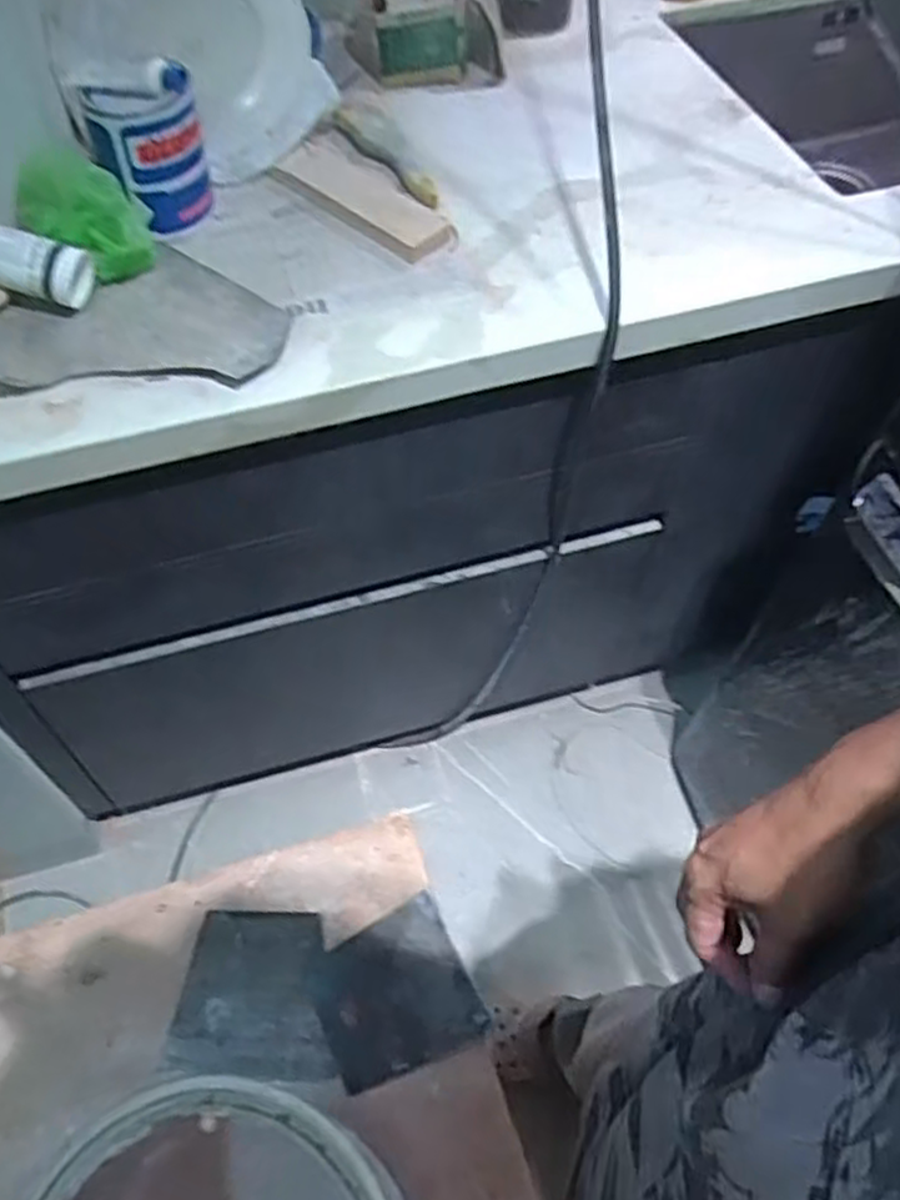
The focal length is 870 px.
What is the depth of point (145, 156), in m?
0.744
